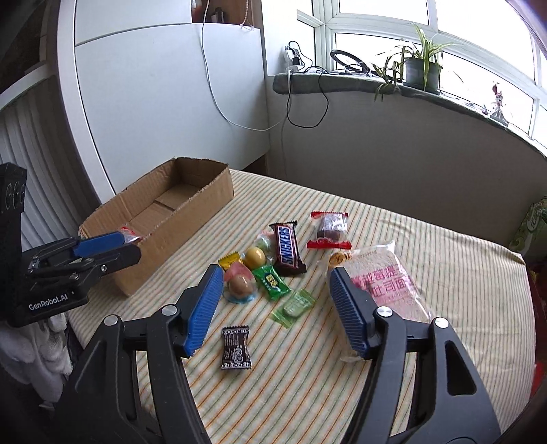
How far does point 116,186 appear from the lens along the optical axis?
35.2 centimetres

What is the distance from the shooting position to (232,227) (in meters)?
0.314

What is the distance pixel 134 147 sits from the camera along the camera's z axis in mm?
366

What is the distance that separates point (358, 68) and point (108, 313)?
1439 millimetres

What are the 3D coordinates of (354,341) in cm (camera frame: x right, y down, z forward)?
(3.1, 4.9, 6.7)

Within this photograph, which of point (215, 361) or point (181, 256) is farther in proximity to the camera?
point (181, 256)

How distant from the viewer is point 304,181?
2.707ft

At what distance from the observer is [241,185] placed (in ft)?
1.320

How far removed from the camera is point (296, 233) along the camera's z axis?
0.970 ft

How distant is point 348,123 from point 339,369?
0.657m

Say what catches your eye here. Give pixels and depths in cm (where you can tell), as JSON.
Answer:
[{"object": "potted plant", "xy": [420, 68], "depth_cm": 38.5}, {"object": "dark candy", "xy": [235, 348], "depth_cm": 16.6}, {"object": "window ledge", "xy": [373, 84]}, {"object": "red-edged cake pack", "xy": [329, 229], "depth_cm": 25.1}, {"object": "cardboard box", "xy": [205, 201], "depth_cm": 29.9}, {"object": "white cabinet", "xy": [164, 112], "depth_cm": 40.0}]

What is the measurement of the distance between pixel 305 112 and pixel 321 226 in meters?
0.548

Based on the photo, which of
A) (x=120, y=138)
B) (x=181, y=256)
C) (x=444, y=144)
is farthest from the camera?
(x=444, y=144)

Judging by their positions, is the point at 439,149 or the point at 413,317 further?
the point at 439,149

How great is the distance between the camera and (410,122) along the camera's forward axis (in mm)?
489

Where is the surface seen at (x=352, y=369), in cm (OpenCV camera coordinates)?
(7.3, 14.3, 14.8)

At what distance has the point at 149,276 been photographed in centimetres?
23.9

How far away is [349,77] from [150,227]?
26.13 inches
